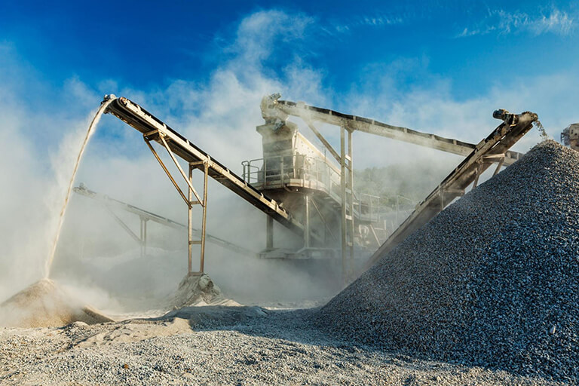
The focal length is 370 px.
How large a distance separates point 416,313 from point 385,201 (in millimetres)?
34931

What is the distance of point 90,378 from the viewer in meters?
3.12

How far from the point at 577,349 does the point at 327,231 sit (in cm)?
1027

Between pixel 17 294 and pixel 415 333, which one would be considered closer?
pixel 415 333

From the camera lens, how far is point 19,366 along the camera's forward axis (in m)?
3.58

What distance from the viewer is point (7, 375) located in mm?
3297

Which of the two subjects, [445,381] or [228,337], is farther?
[228,337]

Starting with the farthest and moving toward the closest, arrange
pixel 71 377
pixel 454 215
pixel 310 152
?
pixel 310 152
pixel 454 215
pixel 71 377

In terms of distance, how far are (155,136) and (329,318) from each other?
18.8 feet

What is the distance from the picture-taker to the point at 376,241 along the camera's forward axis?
15.2 meters

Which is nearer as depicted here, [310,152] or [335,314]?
[335,314]

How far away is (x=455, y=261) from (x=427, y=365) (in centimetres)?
191

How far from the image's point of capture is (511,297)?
4.23 metres

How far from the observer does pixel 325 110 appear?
11180mm

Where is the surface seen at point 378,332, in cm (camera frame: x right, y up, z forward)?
(114, -178, 476)

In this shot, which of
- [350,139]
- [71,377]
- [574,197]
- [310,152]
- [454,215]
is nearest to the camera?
[71,377]

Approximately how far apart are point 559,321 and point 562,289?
1.66ft

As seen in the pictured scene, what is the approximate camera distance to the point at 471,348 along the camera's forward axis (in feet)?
12.6

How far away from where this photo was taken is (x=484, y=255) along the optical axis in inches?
198

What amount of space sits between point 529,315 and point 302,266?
8.92 meters

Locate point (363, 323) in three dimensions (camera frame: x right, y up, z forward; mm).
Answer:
(1008, -1784, 5121)

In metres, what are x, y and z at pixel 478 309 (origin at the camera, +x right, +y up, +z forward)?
(2.16, -1.33, 4.27)

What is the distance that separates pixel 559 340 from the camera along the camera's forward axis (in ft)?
11.7
